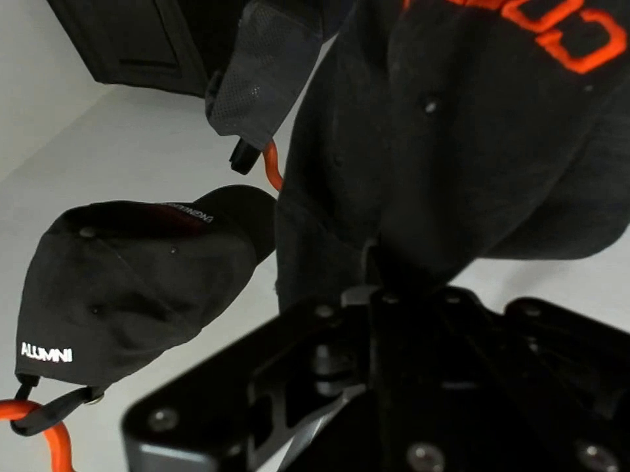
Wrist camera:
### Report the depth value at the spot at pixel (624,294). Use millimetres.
743 millimetres

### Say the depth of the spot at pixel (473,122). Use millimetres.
128 millimetres

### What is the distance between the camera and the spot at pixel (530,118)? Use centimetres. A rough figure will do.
12 centimetres

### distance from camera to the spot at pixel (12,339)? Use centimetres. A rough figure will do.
99 centimetres

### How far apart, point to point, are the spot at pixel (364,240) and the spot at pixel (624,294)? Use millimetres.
742 millimetres

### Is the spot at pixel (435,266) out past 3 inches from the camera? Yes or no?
yes

